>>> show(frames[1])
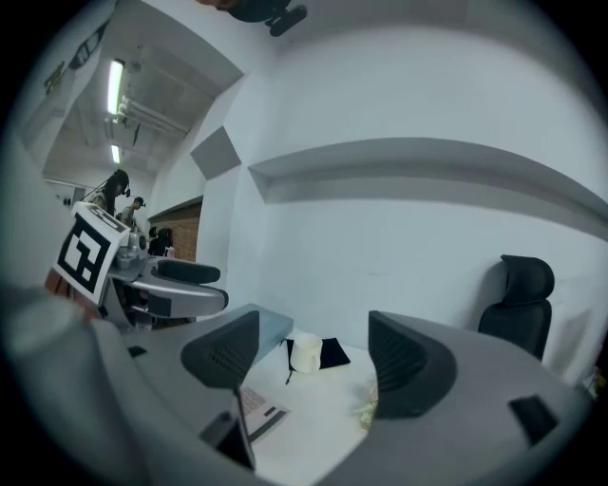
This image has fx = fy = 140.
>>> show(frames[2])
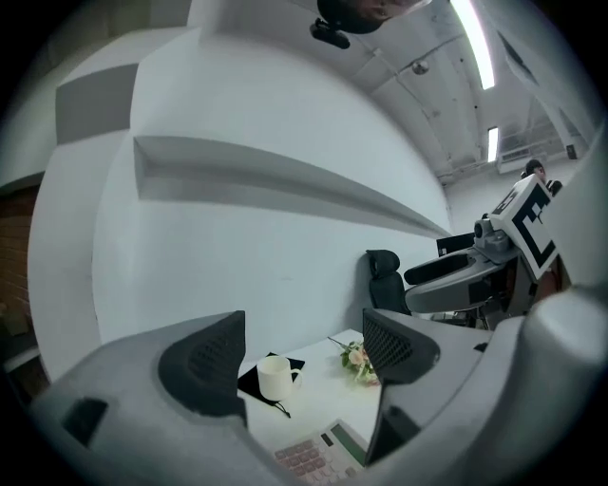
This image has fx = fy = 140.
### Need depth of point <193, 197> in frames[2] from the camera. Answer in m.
I'd say 0.434 m.

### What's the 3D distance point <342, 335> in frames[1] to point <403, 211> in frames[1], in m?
Straight line: 0.546 m.

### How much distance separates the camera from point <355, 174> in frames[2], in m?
Close to 0.667 m.

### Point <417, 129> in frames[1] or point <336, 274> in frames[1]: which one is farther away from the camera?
Farther: point <336, 274> in frames[1]

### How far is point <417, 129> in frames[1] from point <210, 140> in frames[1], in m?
Best guess: 0.893 m.

